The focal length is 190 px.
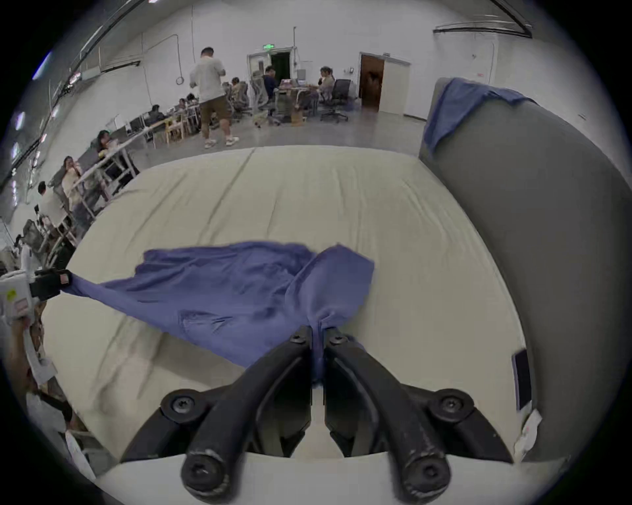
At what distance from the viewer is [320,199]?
0.582 metres

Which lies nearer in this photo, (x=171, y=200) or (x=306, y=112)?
(x=171, y=200)

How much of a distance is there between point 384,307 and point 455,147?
0.719 m

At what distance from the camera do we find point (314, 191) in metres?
0.612

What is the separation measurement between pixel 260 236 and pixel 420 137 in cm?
442.4

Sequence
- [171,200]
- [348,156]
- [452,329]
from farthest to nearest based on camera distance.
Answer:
[348,156]
[171,200]
[452,329]

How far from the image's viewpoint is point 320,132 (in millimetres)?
2736

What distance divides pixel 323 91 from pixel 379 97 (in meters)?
3.094

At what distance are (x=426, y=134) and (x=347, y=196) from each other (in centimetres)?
57.9

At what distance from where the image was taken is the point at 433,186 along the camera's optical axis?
0.684 meters

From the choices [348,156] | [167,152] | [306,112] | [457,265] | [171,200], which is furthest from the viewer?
[306,112]

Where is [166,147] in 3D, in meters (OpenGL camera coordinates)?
(-3.681, 2.600, -3.152)

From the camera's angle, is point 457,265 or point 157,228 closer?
point 457,265

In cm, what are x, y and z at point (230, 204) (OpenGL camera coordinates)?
(-28.5, 16.3, -57.1)

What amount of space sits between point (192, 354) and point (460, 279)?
0.645 meters

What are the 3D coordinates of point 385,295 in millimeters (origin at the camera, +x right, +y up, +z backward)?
(149, -91, -374)

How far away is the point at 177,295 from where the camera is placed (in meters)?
0.352

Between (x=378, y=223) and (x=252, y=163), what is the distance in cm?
64.4

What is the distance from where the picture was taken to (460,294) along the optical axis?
0.364 m

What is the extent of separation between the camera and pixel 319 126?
3066 mm

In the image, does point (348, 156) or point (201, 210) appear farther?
point (348, 156)

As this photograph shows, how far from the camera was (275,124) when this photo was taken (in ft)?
10.481

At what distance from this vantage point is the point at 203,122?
6.811 feet
